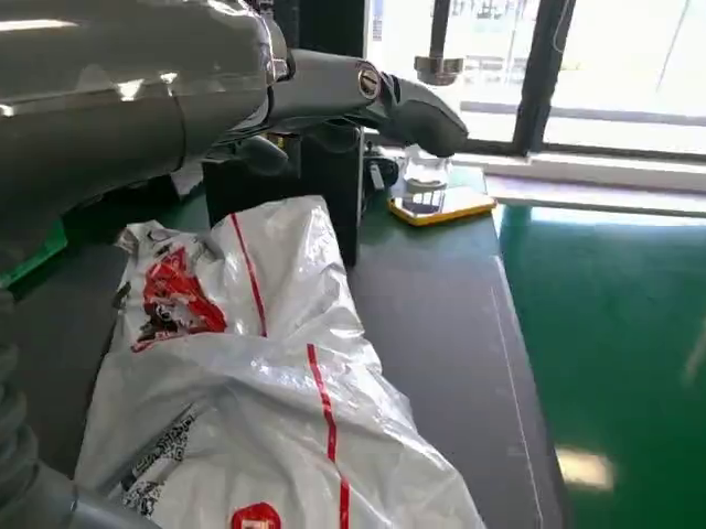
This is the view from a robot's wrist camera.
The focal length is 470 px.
Give the depth of point (195,207) relative to the camera. Answer in meters. A rough figure will do. -> 0.58 m.
What's the z-distance of point (179,209) from the camera? Answer in meters. A rough figure will do. -> 0.57 m.
Quick one: point (270,255) nearer the lens than point (231,186)? -> Yes.
Which is nearest the camera out of point (22,368) and point (124,218)? -> Point (22,368).
depth from camera for point (34,325)
Answer in meters. A rough figure will do. -> 0.36 m.
Point (195,207) and point (124,218): distance? Answer in meters. A rough figure will do. -> 0.08 m.
Calculate the distance from point (270,255) to point (179,209). Answer in meters. A rough figure will do. -> 0.35 m.
What's the length of the vector from point (231,186) to point (22,368)? Answer in meters. A rough figure will do. -> 0.20 m.
